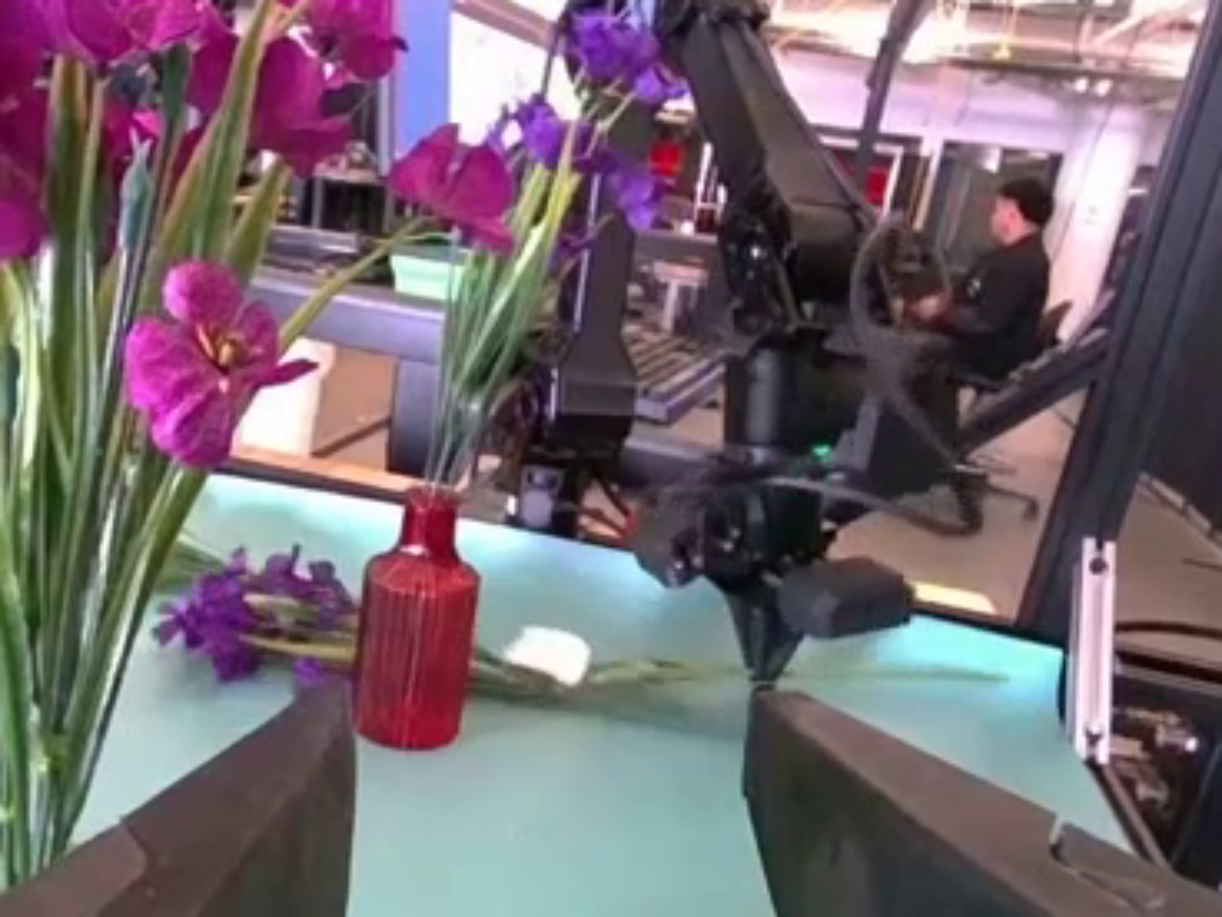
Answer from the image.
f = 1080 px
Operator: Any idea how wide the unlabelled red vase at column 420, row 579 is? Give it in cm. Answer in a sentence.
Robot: It measures about 5.4 cm.
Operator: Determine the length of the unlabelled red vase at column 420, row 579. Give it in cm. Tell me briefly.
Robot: Best guess, 13.3 cm.
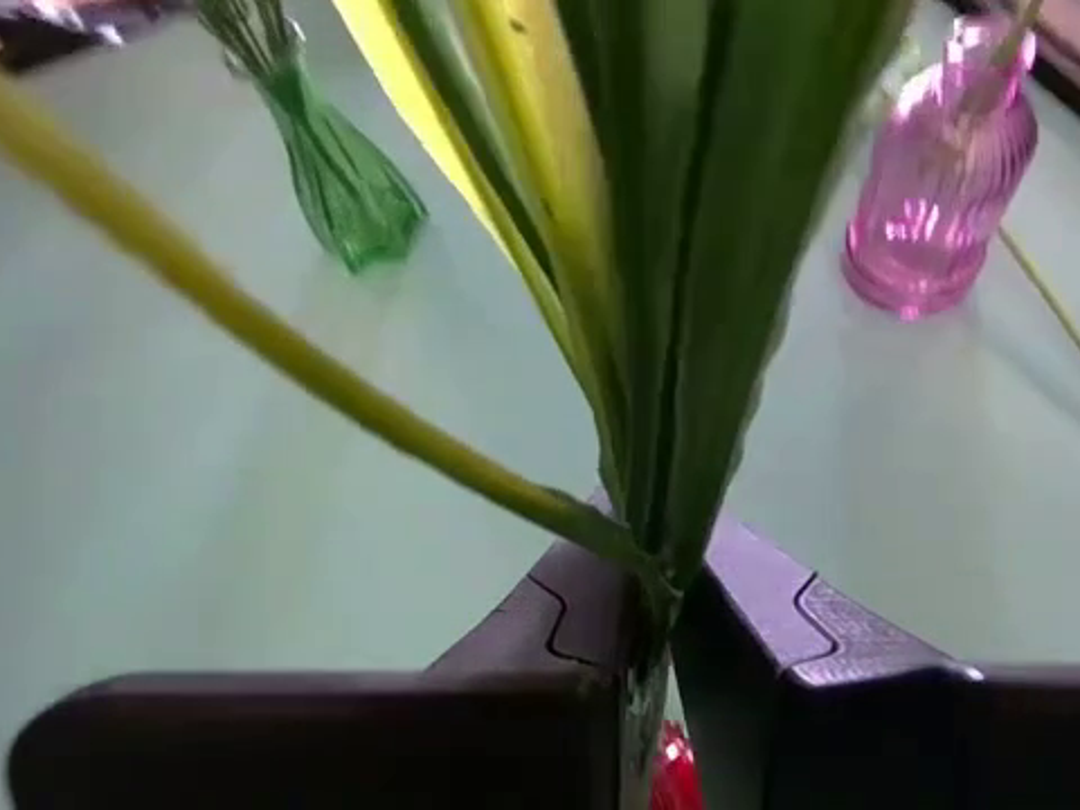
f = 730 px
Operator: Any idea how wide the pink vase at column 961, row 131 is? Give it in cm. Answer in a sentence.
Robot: It measures about 5.8 cm.
